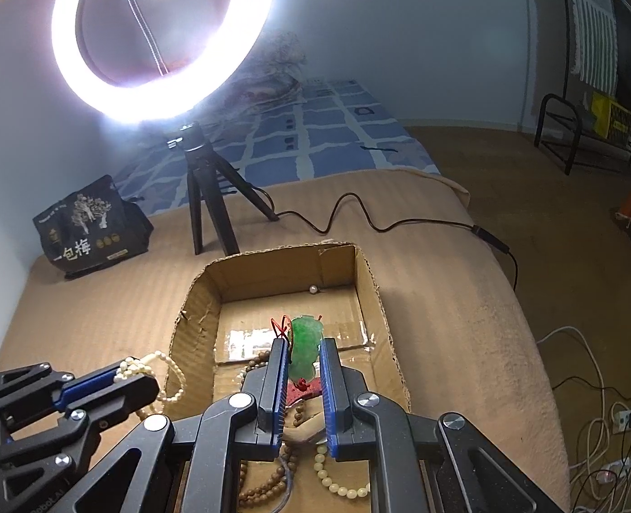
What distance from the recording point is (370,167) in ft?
1.659

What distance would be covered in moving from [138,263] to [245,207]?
0.207 metres

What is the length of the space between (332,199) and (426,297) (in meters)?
0.217

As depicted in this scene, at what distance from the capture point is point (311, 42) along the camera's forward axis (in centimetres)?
111.6

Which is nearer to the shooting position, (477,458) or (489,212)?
(477,458)

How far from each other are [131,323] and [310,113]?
790 mm

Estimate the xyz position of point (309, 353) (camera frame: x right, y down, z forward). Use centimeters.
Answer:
(-0.2, 4.3, 11.8)

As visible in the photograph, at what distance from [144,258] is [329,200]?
321 mm

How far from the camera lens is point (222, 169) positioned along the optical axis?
30.3 centimetres

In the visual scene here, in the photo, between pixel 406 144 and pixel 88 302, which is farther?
pixel 406 144

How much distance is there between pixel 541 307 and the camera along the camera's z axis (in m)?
0.572

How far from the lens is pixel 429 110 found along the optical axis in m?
1.375

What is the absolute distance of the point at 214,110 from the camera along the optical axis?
34.96 inches

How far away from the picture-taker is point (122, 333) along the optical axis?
0.302m

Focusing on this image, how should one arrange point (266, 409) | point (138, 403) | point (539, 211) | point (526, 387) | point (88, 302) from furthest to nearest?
point (539, 211) → point (88, 302) → point (526, 387) → point (138, 403) → point (266, 409)

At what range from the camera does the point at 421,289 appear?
291 mm

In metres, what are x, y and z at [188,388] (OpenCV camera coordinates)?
(-0.111, 0.114, 0.206)
